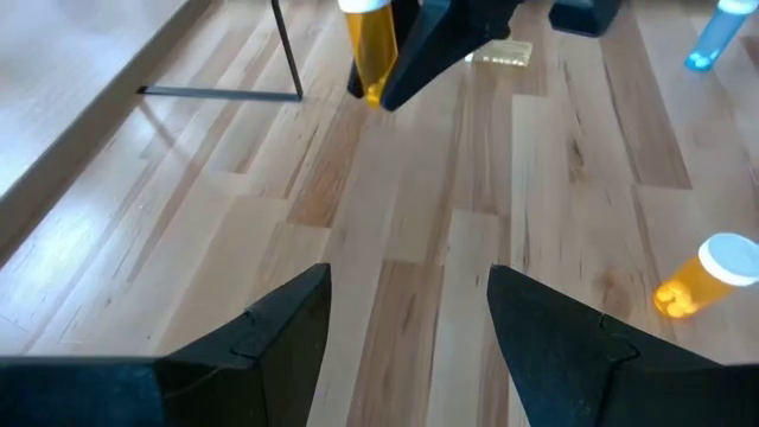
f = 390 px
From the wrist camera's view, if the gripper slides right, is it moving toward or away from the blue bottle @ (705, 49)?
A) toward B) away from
A
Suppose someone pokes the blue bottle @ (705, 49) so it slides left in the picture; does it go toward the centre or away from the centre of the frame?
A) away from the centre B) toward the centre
B
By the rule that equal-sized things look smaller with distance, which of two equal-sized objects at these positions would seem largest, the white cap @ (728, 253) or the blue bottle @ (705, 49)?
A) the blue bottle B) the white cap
B
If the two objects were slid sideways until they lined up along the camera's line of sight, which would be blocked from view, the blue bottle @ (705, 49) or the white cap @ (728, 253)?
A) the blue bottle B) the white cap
A
